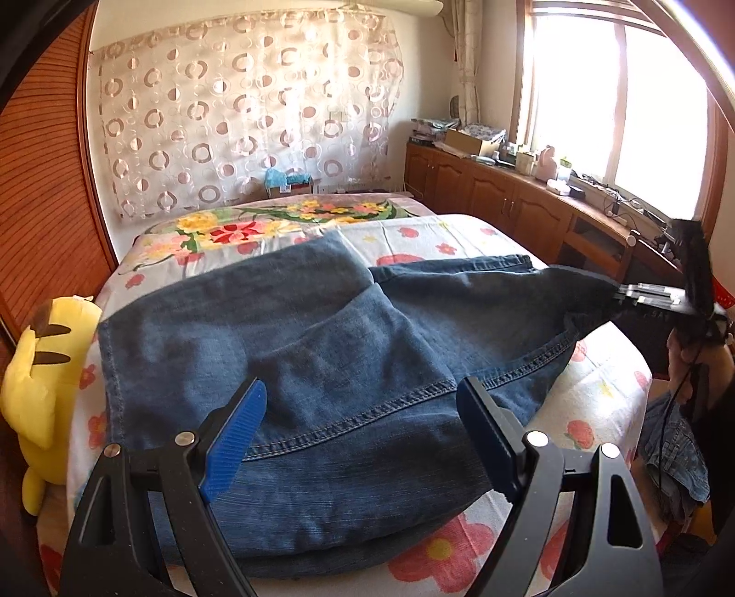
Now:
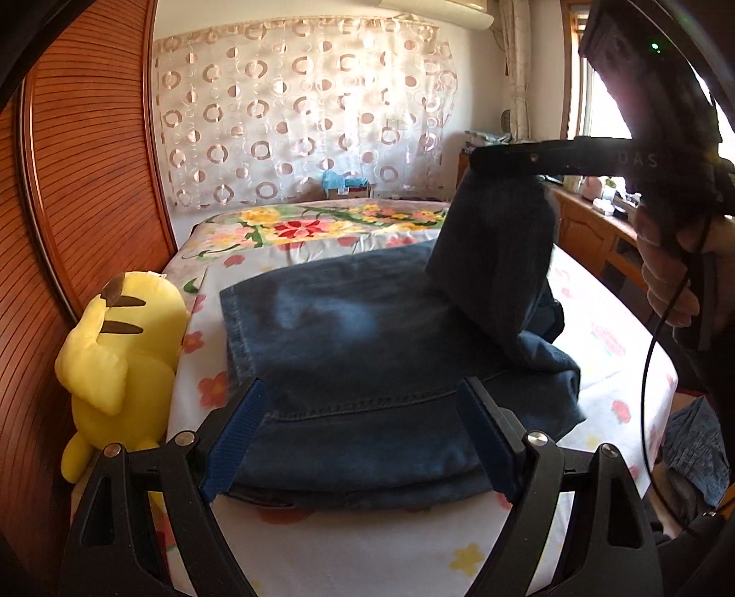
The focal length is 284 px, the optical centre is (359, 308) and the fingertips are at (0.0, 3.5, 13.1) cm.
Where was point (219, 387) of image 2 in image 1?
[102, 426]
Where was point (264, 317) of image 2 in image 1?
[132, 351]
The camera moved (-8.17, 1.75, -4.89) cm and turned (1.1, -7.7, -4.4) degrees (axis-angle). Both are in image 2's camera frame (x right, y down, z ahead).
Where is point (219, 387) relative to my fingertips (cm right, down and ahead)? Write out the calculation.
Same point in image 1: (102, 426)
Lens distortion: too large to triangulate
Estimated depth ≈ 23.0 cm
Right of the camera ≈ -12.8 cm
Down from the camera ≈ 7.2 cm
Offset = (right, down, depth) - fingertips = (-12.8, 7.2, 23.0) - (0.0, 3.5, 13.1) = (-12.8, 3.7, 9.9) cm
Between the fingers? no
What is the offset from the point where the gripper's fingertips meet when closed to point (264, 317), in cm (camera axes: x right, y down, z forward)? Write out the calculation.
Same point in image 1: (132, 351)
Lens distortion: too large to triangulate
Estimated depth ≈ 25.8 cm
Right of the camera ≈ -9.0 cm
Down from the camera ≈ 0.9 cm
Offset = (right, down, depth) - fingertips = (-9.0, 0.9, 25.8) - (0.0, 3.5, 13.1) = (-9.0, -2.6, 12.7) cm
Between the fingers? no
